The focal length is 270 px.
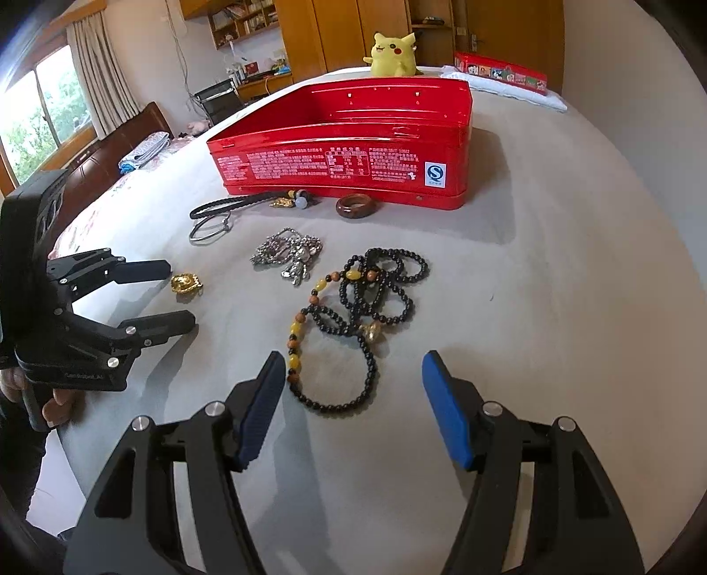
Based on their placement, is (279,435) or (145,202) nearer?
(279,435)

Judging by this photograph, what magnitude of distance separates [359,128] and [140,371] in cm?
22.7

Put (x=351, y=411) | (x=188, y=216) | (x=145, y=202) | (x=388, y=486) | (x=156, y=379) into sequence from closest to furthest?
(x=388, y=486)
(x=351, y=411)
(x=156, y=379)
(x=188, y=216)
(x=145, y=202)

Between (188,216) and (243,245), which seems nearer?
(243,245)

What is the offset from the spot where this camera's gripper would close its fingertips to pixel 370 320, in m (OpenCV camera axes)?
(0.007, -0.021, 0.012)

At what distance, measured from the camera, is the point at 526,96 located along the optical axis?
0.433 meters

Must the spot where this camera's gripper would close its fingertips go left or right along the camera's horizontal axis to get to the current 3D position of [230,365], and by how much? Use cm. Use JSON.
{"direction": "left", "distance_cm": 7.0}

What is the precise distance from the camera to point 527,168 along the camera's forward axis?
221 mm

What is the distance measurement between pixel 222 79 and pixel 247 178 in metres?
3.418

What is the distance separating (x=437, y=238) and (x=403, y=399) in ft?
0.350

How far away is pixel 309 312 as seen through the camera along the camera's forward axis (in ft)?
0.479

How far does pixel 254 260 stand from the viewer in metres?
0.179

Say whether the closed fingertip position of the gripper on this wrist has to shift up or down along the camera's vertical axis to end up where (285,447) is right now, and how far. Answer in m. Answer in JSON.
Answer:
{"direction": "down", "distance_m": 0.035}

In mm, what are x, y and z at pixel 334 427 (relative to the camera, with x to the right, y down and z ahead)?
(-9, 61, 110)

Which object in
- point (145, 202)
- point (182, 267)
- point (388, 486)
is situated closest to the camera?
point (388, 486)

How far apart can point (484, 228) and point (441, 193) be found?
4.0cm

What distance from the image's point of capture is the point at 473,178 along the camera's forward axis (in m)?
0.213

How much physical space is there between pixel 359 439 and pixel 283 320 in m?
0.078

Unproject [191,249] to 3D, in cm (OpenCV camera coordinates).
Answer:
(-14.7, -3.7, 21.1)

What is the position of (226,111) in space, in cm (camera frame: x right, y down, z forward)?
(-116.4, -161.7, 185.7)

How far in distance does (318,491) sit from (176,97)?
3.276 m

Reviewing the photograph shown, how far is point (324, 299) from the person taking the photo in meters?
0.154

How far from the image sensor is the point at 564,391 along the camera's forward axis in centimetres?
9.7

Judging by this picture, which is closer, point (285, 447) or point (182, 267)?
point (285, 447)

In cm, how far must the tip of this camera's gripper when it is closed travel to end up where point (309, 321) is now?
3.6

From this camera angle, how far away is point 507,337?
0.122 meters

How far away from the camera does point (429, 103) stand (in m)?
0.300
